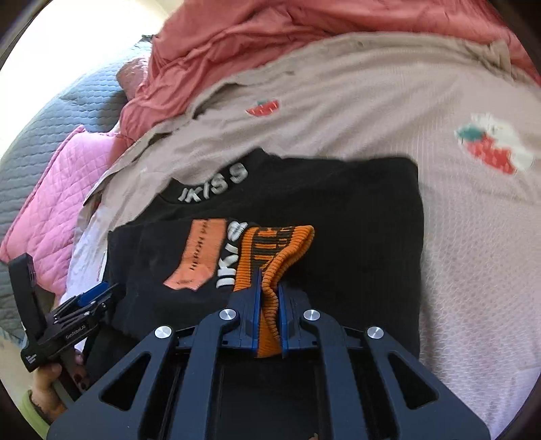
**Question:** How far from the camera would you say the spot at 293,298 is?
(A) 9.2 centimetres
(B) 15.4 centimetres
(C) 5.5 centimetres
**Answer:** A

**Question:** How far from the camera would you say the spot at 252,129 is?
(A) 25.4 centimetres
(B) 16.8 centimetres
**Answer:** A

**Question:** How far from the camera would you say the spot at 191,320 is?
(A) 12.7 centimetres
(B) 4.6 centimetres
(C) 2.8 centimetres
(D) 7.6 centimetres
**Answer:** A

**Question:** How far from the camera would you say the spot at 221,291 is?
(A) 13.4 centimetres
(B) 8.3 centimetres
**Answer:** A

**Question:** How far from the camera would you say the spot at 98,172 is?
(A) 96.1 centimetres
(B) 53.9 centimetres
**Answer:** B

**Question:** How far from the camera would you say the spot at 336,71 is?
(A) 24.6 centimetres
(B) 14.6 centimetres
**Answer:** A

